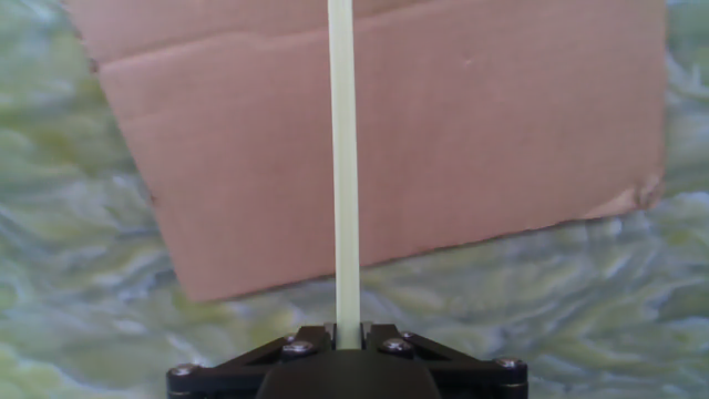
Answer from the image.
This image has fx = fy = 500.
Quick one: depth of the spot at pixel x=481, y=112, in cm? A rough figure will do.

28 centimeters

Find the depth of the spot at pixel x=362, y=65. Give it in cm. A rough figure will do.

26 centimeters

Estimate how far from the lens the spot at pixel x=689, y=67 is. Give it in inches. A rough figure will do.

11 inches

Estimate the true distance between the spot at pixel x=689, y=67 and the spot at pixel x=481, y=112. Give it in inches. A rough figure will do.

5 inches

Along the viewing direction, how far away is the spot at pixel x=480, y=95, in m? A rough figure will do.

0.27 meters

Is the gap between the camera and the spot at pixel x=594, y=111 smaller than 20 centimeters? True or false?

false

